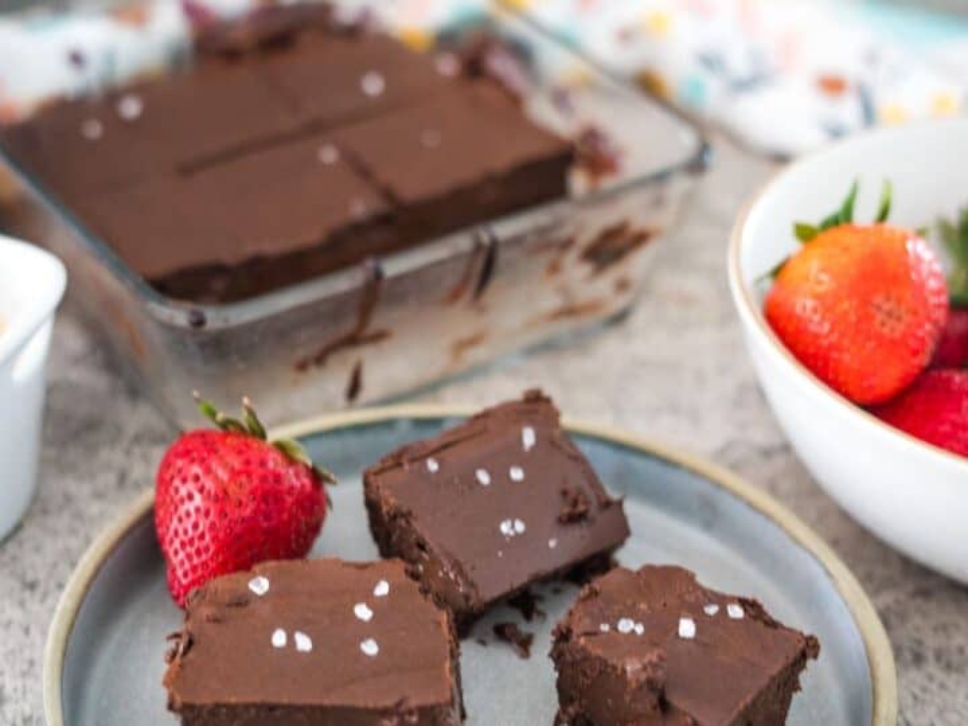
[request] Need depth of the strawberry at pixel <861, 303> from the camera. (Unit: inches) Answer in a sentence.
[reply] Measured from the camera, the strawberry at pixel <861, 303> is 18.1 in away.
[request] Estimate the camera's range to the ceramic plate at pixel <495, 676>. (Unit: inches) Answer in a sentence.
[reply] Looking through the camera, the ceramic plate at pixel <495, 676> is about 17.1 in away.
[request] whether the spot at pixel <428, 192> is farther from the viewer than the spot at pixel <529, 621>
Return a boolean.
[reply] true
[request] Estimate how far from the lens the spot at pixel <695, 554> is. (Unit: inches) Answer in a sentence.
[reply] From where the picture was taken, the spot at pixel <695, 554> is about 18.2 in away.
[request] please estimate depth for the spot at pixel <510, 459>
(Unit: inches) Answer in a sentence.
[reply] In this image, the depth of the spot at pixel <510, 459> is roughly 17.7 in.
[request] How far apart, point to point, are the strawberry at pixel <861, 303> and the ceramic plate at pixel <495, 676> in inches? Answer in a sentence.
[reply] The strawberry at pixel <861, 303> and the ceramic plate at pixel <495, 676> are 4.5 in apart.
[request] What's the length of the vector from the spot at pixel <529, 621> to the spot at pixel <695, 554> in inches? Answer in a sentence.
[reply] Taking depth into account, the spot at pixel <529, 621> and the spot at pixel <695, 554> are 1.7 in apart.
